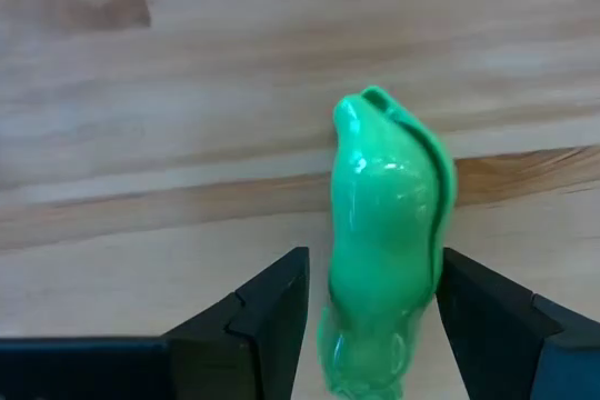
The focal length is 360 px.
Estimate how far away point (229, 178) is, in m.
0.114
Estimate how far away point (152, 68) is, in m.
0.101
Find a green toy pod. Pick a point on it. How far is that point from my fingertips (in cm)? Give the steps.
Where the fingertips would meet: pixel (379, 267), depth ~ 11.0 cm
Green toy pod: pixel (387, 232), depth ~ 8.6 cm
Ahead = object depth - fingertip depth = 8.6 - 11.0 = -2.4 cm
Right of the fingertips ~ 0.0 cm
Down from the fingertips ~ -1.2 cm
Straight-line distance = sqrt(ahead**2 + right**2 + down**2) = sqrt((-2.4)**2 + 0.0**2 + (-1.2)**2) = 2.7 cm
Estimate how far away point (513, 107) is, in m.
0.105
